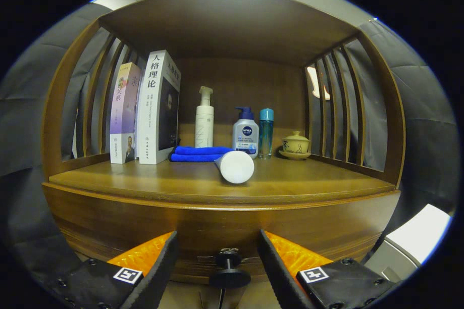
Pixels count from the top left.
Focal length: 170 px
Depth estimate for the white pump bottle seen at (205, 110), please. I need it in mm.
350 millimeters
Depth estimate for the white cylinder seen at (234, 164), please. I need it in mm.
172 millimeters
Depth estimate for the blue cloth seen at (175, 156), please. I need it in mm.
297 millimeters
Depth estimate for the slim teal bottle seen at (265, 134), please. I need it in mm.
377 millimeters
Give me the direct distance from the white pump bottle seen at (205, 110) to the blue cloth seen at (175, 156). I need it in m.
0.145 meters
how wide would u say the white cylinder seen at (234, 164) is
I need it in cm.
3.7 centimeters
